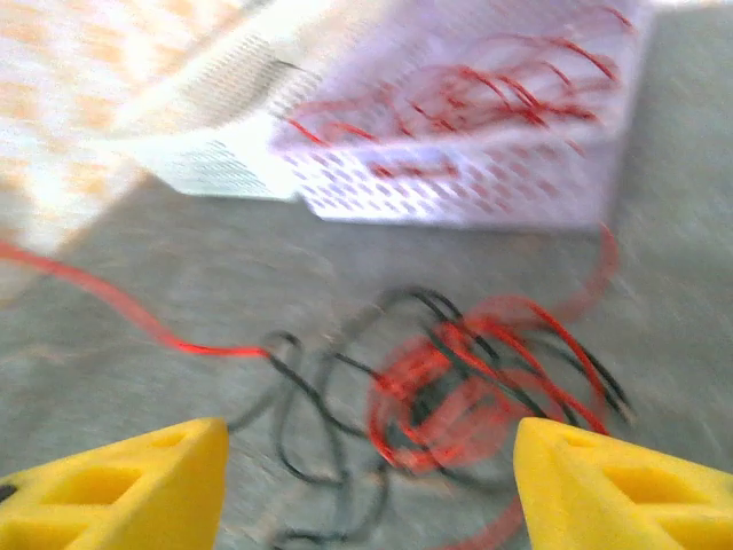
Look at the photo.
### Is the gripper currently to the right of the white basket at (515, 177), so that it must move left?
no

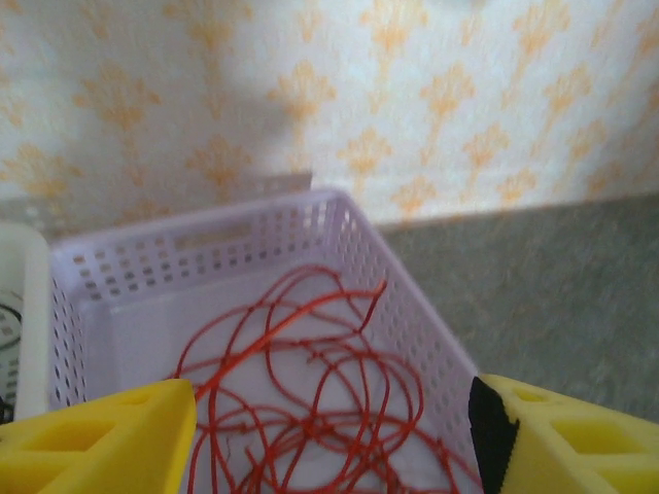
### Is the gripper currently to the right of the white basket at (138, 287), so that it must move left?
yes

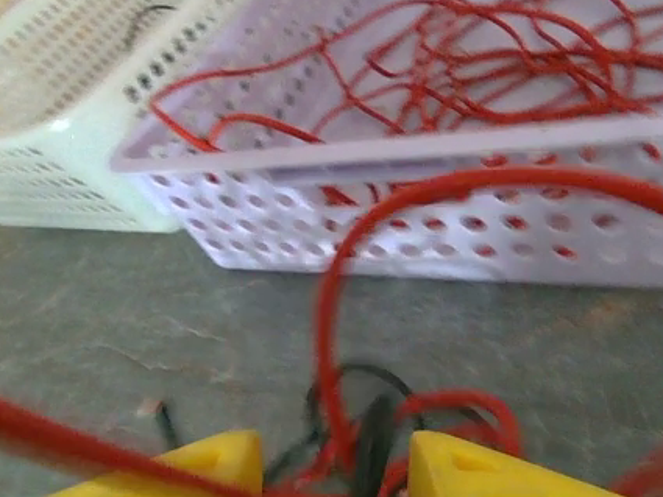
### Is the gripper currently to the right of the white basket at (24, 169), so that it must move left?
yes

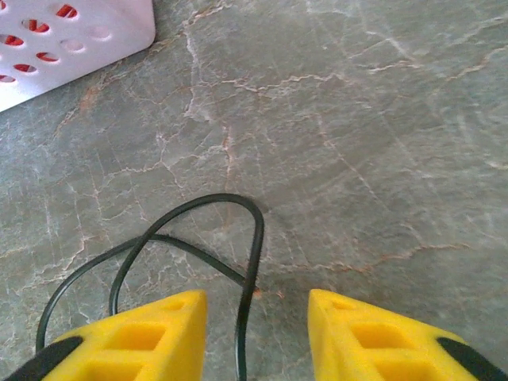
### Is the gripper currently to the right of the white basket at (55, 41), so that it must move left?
yes

